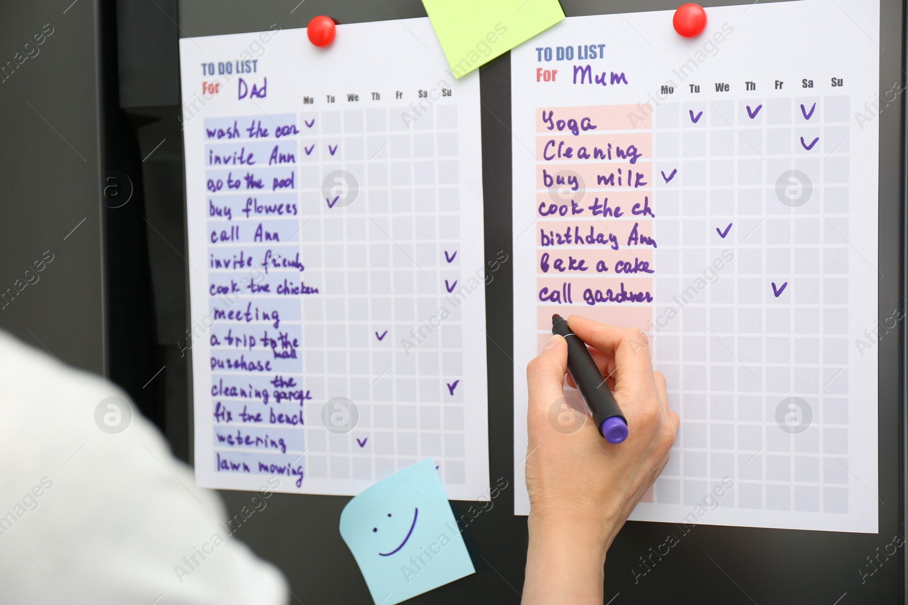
1. How far back from the lens is the printed to do list form seen at <336, 258>? Tell me briefly.
I'd estimate 37.6 centimetres.
2. So how far away from us is the marker pen in this picture? Tell me briefly.
31.0 centimetres.
3. How far back from the lens is the spot at <814, 0>? Tell me briefly.
The camera is 32.8 centimetres from the spot at <814, 0>.
